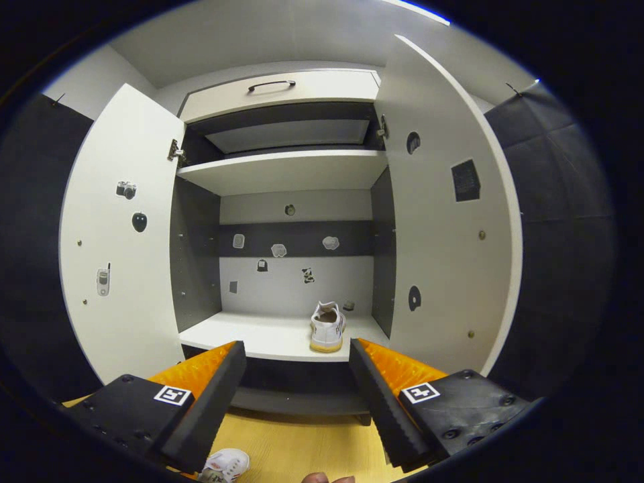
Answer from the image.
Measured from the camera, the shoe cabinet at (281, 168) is 46.1 centimeters away.
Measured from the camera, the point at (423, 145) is 23.4 centimeters away.
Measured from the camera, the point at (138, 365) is 21.6 centimeters away.
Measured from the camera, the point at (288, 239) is 66.1 centimeters away.
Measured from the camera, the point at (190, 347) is 39.0 centimeters away.
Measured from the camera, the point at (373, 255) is 65.0 centimeters away.
